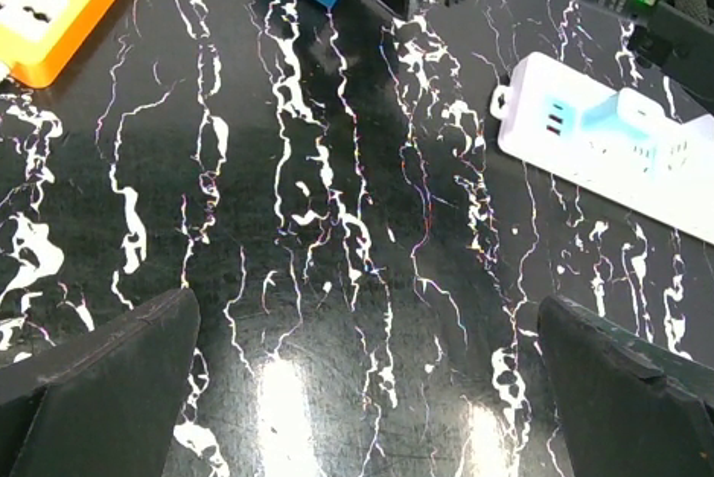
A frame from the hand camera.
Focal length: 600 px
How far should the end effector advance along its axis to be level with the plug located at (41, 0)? 23.5cm
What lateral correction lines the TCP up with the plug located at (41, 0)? 19.1cm left
